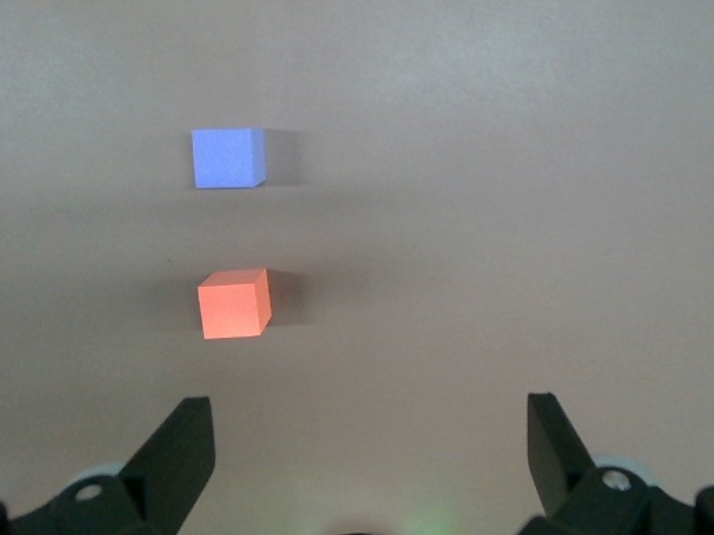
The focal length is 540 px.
(1) Would a gripper entering from the left border of the photo reach the small light sky-blue matte cube at (229, 156) sooner than one entering from the right border?
A: no
B: yes
Solution: B: yes
(2) Which of the orange block at (235, 298) or the small light sky-blue matte cube at (229, 156) would a wiper moving downward from the image's top border reach sooner?
A: the orange block
B: the small light sky-blue matte cube
Solution: B: the small light sky-blue matte cube
(3) If you swept your eyes up from the bottom edge of the picture, which of the small light sky-blue matte cube at (229, 156) or the orange block at (235, 298) would you come to first?
A: the small light sky-blue matte cube
B: the orange block
Solution: B: the orange block
(4) To grab the small light sky-blue matte cube at (229, 156), should the gripper head right or left in the camera's view?
A: left
B: right
Solution: A: left
